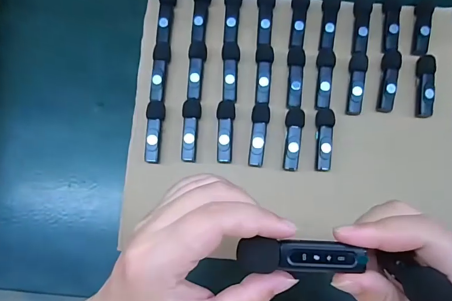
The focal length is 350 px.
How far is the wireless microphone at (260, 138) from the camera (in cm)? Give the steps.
Edges: (261, 103), (256, 167)
Actual size across the view ≈ 6.7 cm
Size in pixels = √((261 - 256)² + (167 - 103)²) = 64 px
Depth = focal length · actual size / size in pixels = 350 · 6.7 / 64 = 36.6 cm
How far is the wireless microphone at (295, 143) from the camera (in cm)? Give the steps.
Edges: (296, 107), (288, 171)
Actual size across the view ≈ 6.7 cm
Size in pixels = √((296 - 288)² + (171 - 107)²) = 64 px
Depth = focal length · actual size / size in pixels = 350 · 6.7 / 64 = 36.6 cm
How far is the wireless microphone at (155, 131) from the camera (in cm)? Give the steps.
Edges: (156, 100), (153, 163)
Actual size across the view ≈ 6.8 cm
Size in pixels = √((156 - 153)² + (163 - 100)²) = 63 px
Depth = focal length · actual size / size in pixels = 350 · 6.8 / 63 = 37.8 cm
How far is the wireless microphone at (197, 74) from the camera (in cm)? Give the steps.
Edges: (198, 41), (195, 99)
Actual size across the view ≈ 6.3 cm
Size in pixels = √((198 - 195)² + (99 - 41)²) = 58 px
Depth = focal length · actual size / size in pixels = 350 · 6.3 / 58 = 38.0 cm
